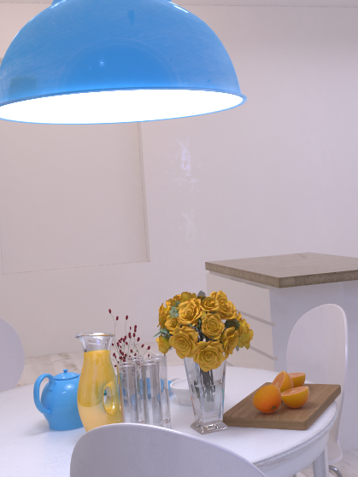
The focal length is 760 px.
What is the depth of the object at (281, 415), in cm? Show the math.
Edge pixels: (223, 419), (340, 386)
Actual span ≈ 32.4 cm
Span in pixels = √((340 − 223)² + (419 − 386)²) = 122 px
Depth = focal length × actual span ÷ span in pixels = 760 × 32.4 ÷ 122 = 201.8 cm
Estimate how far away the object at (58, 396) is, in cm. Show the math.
Edge pixels: (63, 370), (63, 430)
Actual span ≈ 15.8 cm
Span in pixels = 430 − 370 = 60 px
Depth = focal length × actual span ÷ span in pixels = 760 × 15.8 ÷ 60 = 200.1 cm
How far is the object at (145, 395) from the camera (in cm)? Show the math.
Edge pixels: (151, 354), (151, 424)
Actual span ≈ 17.2 cm
Span in pixels = 424 − 354 = 70 px
Depth = focal length × actual span ÷ span in pixels = 760 × 17.2 ÷ 70 = 186.7 cm
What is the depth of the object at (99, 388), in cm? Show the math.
Edge pixels: (90, 333), (101, 425)
Actual span ≈ 22.8 cm
Span in pixels = √((101 − 90)² + (425 − 333)²) = 93 px
Depth = focal length × actual span ÷ span in pixels = 760 × 22.8 ÷ 93 = 186.3 cm
